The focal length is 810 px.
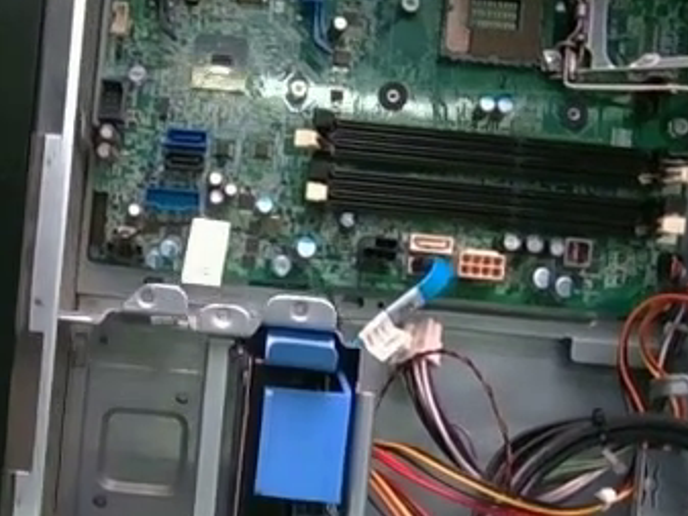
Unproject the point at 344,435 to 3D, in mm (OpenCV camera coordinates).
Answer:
(0, 43, 193)

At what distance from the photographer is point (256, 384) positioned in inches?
7.58

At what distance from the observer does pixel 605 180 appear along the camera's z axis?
1.145 ft

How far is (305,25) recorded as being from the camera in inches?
13.48

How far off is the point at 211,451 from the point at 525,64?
0.230 m

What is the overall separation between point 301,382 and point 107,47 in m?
0.198

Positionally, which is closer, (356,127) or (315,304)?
(315,304)

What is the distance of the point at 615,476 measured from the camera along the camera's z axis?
1.108 ft

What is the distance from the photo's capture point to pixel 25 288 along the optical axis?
0.560ft

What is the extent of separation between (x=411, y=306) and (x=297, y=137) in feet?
0.266

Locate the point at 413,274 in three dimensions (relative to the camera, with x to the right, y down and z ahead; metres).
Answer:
(0.027, 0.007, 0.334)

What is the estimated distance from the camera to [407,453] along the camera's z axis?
0.942 ft

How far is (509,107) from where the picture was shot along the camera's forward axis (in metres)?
0.345

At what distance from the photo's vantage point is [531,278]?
342 millimetres

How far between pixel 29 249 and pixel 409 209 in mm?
190

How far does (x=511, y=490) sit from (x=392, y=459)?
4.6 cm

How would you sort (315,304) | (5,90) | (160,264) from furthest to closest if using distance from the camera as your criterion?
(160,264)
(315,304)
(5,90)

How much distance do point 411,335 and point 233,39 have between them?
0.142 m

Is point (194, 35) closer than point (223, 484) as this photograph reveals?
No

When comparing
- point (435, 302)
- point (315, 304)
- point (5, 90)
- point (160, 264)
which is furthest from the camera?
point (435, 302)

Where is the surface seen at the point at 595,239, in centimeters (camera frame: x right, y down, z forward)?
(10.2, -0.7, 35.3)

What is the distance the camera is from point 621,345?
1.110 ft

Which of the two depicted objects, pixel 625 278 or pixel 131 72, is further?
pixel 625 278
